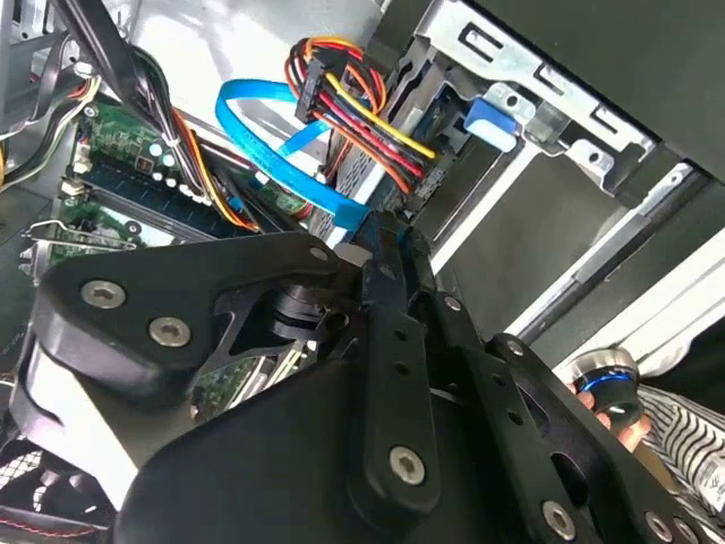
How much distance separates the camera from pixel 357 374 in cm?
8.1

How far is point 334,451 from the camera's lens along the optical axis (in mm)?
68

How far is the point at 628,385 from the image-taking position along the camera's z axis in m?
0.411

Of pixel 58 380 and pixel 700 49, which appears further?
pixel 700 49

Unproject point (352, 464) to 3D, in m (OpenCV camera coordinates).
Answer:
(-0.001, 0.028, 0.064)

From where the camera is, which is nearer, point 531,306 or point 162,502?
point 162,502

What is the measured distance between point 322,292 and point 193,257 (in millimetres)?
32

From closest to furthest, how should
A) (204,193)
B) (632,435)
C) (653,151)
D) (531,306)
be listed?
(653,151) < (531,306) < (204,193) < (632,435)

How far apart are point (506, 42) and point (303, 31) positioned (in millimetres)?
185

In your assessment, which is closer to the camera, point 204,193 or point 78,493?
point 204,193

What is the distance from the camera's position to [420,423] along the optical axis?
0.235ft

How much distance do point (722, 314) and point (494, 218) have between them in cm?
29.4

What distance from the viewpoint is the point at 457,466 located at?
7.6 centimetres

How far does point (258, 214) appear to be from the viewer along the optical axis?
254 mm

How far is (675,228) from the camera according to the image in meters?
0.147

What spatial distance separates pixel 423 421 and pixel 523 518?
0.019 m

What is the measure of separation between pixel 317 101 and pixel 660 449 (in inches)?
33.64

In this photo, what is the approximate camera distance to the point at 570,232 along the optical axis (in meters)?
0.185

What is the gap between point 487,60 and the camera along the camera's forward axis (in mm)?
121

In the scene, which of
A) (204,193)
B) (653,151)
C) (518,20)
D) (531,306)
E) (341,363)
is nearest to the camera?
(341,363)

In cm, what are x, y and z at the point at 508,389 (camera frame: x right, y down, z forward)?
(3.0, 2.4, 9.0)

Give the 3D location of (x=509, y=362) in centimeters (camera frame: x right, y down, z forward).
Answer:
(3.7, 2.3, 11.1)

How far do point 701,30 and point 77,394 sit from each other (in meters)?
0.158
